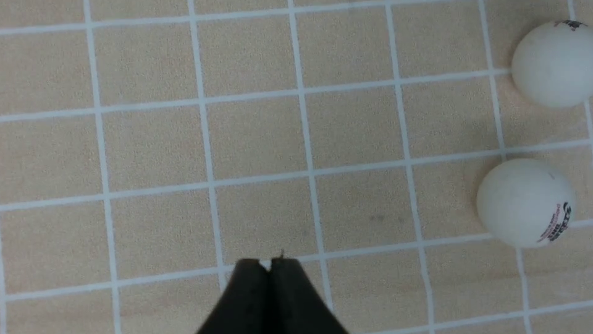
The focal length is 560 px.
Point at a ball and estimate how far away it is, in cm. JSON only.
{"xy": [526, 193], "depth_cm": 23.4}
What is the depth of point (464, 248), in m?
0.267
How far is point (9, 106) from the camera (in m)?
0.250
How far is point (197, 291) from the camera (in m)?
0.252
